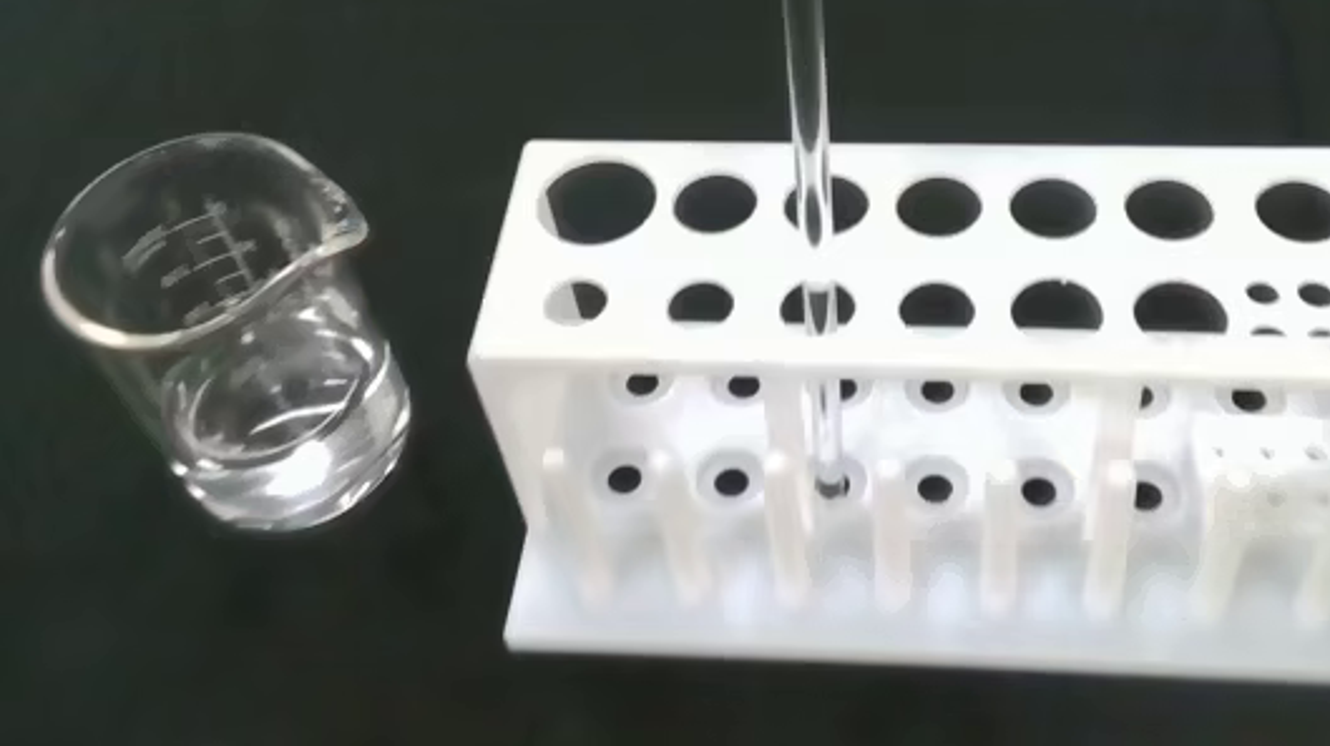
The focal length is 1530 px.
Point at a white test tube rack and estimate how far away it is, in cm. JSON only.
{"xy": [1052, 491], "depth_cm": 42.7}
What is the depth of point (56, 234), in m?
0.383
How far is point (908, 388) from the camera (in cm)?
44.7
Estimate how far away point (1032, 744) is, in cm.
38.1
